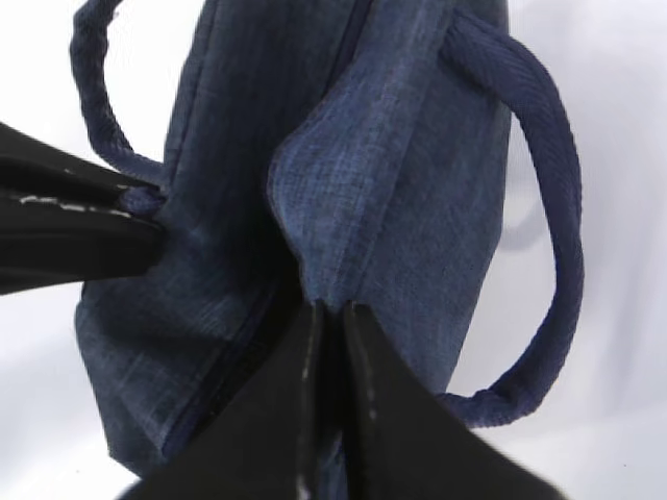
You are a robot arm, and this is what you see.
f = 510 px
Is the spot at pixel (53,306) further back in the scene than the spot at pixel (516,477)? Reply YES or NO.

YES

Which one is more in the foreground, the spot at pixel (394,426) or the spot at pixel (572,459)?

the spot at pixel (394,426)

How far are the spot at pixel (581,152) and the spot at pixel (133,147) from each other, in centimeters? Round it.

30 centimetres

